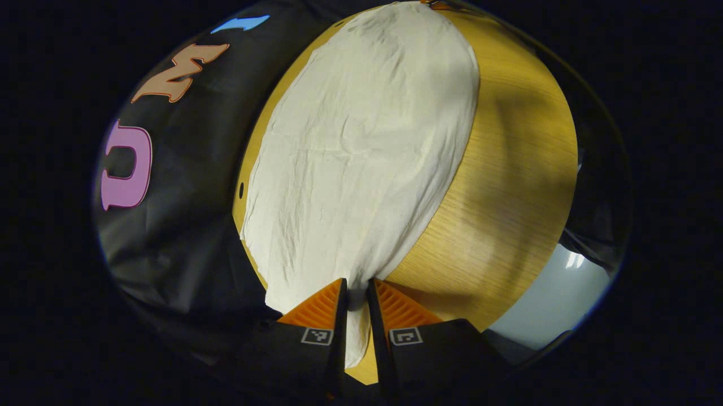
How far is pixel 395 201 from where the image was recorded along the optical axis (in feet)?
0.417

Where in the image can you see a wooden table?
(508, 186)

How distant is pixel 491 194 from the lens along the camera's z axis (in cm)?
9.2

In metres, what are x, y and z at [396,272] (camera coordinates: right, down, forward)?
(0.028, 0.059, 0.134)

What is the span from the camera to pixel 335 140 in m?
0.178

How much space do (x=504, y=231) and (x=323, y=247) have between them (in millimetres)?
163

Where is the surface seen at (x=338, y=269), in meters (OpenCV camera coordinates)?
(-0.022, 0.068, 0.164)

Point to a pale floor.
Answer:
(553, 293)

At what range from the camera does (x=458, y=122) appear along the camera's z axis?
0.100m

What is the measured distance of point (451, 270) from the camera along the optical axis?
106 millimetres

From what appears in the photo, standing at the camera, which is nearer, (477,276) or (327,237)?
(477,276)

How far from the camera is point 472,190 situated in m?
0.101

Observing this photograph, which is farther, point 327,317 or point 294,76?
point 294,76

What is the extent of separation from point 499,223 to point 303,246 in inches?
7.75

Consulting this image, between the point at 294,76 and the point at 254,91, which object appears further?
the point at 254,91

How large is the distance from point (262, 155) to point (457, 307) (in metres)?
0.424

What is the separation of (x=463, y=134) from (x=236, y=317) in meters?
0.915

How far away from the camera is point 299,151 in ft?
0.742

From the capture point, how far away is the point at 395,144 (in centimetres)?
13.3
